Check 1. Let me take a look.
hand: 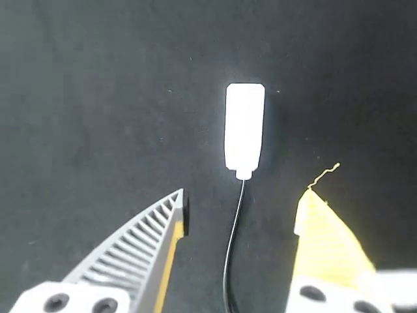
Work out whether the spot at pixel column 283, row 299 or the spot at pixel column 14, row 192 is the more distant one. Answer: spot at pixel column 14, row 192
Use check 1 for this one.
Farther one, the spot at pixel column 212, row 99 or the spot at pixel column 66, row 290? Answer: spot at pixel column 212, row 99
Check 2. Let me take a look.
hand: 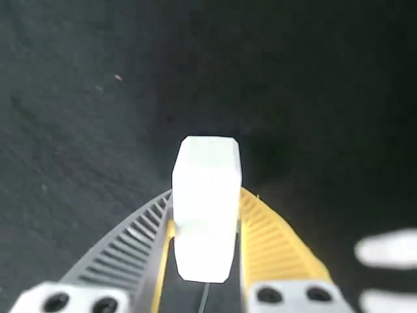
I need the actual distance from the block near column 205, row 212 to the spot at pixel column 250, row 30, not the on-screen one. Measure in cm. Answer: 6.4
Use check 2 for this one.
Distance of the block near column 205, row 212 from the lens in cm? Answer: 10.3
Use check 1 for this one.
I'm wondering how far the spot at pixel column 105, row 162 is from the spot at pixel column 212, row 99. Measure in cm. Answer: 9.0
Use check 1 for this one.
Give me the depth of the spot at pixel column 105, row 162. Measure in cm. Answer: 21.9
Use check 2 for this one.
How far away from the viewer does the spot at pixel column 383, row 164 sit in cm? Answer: 12.1
